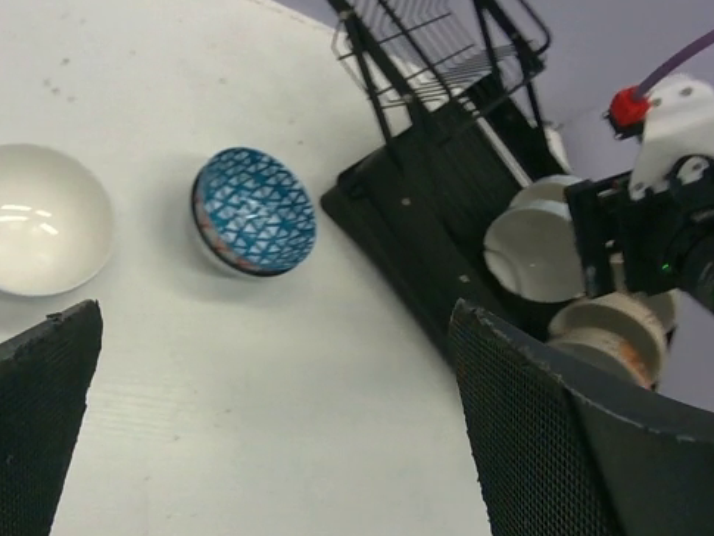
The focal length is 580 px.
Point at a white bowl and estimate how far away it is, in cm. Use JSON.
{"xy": [24, 214], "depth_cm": 45.5}
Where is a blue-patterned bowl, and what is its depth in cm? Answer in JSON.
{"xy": [253, 211], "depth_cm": 54.6}
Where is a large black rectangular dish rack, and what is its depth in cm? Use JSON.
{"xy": [417, 203], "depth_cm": 56.1}
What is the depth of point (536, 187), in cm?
66.3
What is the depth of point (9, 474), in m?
0.100
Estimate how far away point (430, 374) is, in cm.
61.9
